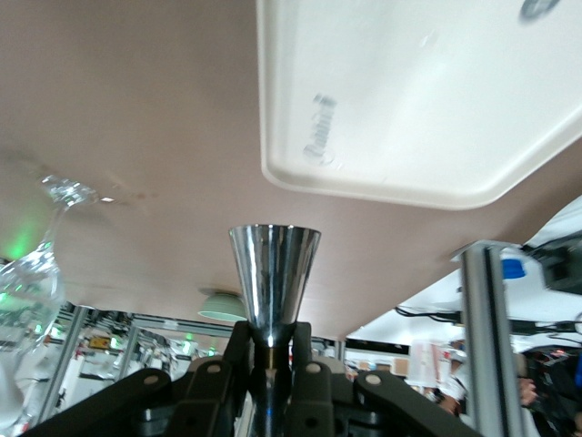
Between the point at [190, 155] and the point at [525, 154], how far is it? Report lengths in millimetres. It's about 293 mm.
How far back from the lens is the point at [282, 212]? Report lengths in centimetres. Around 43.8 cm.
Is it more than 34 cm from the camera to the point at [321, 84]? No.
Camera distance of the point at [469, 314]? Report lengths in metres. Approximately 0.428 m.
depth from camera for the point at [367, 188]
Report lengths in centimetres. About 35.4 cm from the camera.
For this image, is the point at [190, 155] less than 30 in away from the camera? Yes.
